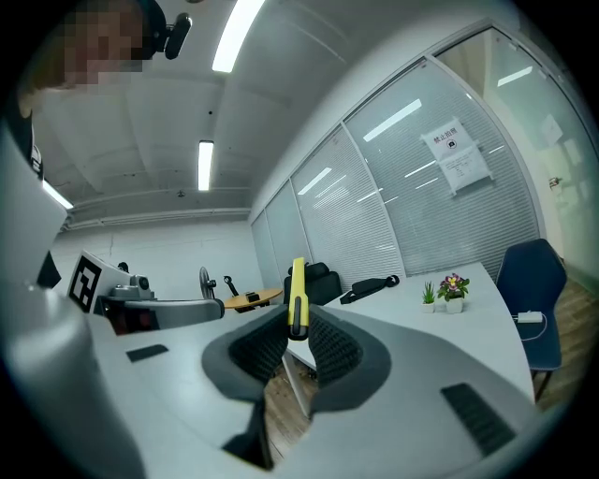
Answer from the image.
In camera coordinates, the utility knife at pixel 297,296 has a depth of 12.1 centimetres.
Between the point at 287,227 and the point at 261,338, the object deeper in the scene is the point at 287,227.
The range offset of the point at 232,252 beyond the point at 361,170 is 222.2 centimetres.
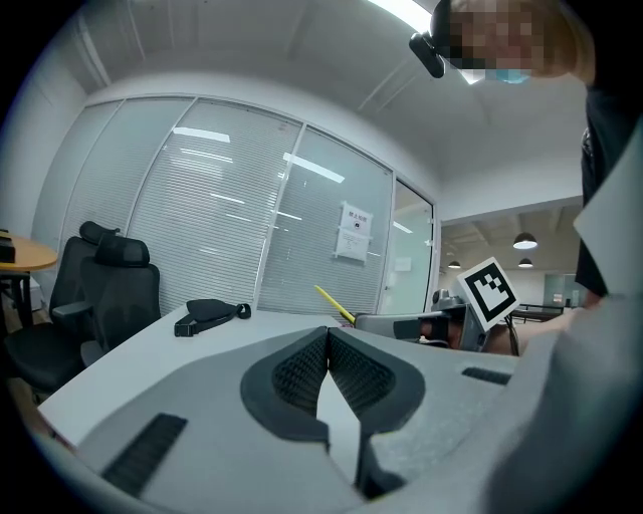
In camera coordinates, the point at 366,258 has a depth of 132.0 centimetres.
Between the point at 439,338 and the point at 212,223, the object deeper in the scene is the point at 212,223.
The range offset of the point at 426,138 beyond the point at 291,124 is 67.5 centimetres.
